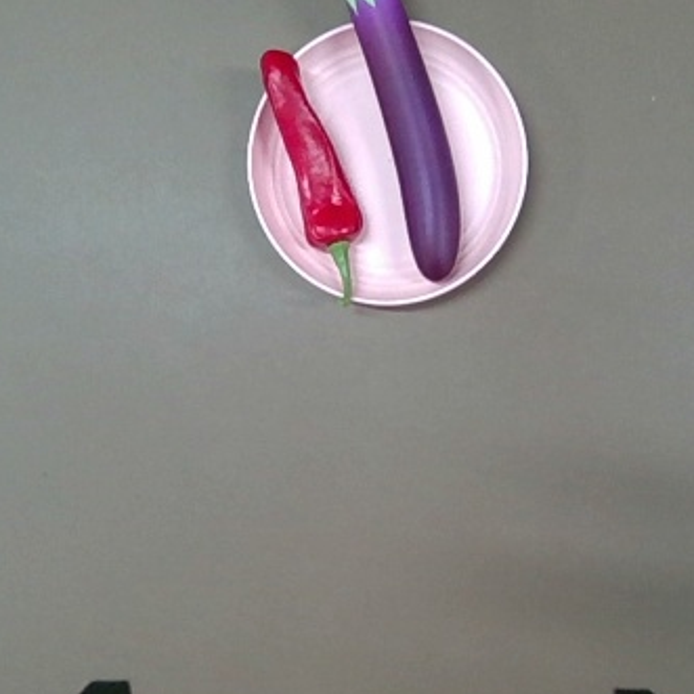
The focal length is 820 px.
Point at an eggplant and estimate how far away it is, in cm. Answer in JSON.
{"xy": [414, 126], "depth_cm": 55.0}
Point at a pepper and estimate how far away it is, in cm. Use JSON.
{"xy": [330, 210], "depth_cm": 56.5}
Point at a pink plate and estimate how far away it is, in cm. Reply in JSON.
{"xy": [481, 114], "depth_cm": 58.3}
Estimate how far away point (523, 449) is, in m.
0.618
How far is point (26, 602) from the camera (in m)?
0.638
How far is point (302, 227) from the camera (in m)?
0.594
